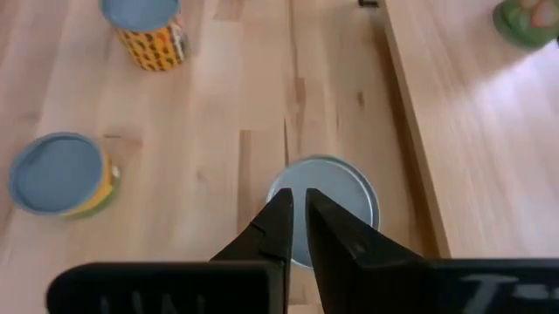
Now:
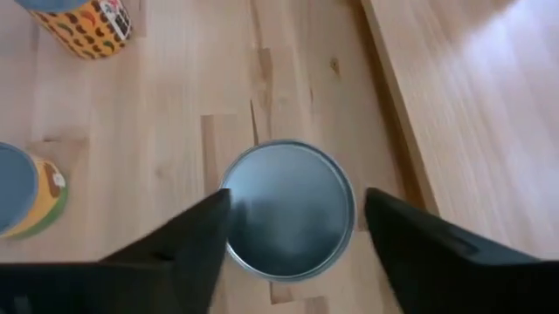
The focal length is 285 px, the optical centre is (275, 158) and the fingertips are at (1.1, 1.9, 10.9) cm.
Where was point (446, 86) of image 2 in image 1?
[457, 123]
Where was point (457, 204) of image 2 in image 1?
[462, 233]
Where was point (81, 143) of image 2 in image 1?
[137, 142]
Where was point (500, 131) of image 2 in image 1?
[503, 169]
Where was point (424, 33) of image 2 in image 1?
[440, 75]
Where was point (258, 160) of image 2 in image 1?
[300, 171]
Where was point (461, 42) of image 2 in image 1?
[473, 87]
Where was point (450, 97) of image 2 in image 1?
[460, 132]
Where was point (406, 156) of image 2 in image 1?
[418, 182]
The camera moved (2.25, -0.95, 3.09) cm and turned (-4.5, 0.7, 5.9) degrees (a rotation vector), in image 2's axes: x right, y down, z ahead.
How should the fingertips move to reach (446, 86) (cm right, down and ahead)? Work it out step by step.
Same point in image 1: (457, 123)
Lens distortion: small
Corrected for the turn = (457, 123) rotated by (4.5, -0.7, -5.9) degrees = (449, 82)
Shift in y = 82 - 86 = -4 px, too small to triangulate
Depth ≈ 22.8 cm
Right of the camera = (x - centre x) * depth / focal length = (446 - 275) * 22.8 / 285 = 13.7 cm
Down from the camera = (y - centre y) * depth / focal length = (86 - 158) * 22.8 / 285 = -5.8 cm
Offset = (right, down, depth) - fingertips = (13.7, -5.8, 22.8) - (1.1, 1.9, 10.9) = (12.6, -7.7, 11.9) cm
Between the fingers? no
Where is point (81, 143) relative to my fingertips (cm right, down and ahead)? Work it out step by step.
Same point in image 1: (137, 142)
Lens distortion: small
Corrected for the turn = (137, 142) rotated by (4.5, -0.7, -5.9) degrees = (130, 134)
Shift in x = 130 - 81 = 49 px
Pixels from centre = 130 - 275 = -145 px
Depth = (focal length * move right - pixels from centre * move ahead) / shift = (285 * 2.25 - (-145) * 3.09) / 49 = (641.25 - (-448.05)) / 49 = 1089.3 / 49 = 22.2 cm
Right of the camera ≈ -15.3 cm
Down from the camera ≈ -1.1 cm
Offset = (right, down, depth) - fingertips = (-15.3, -1.1, 22.2) - (1.1, 1.9, 10.9) = (-16.4, -3.0, 11.3) cm
Between the fingers? no
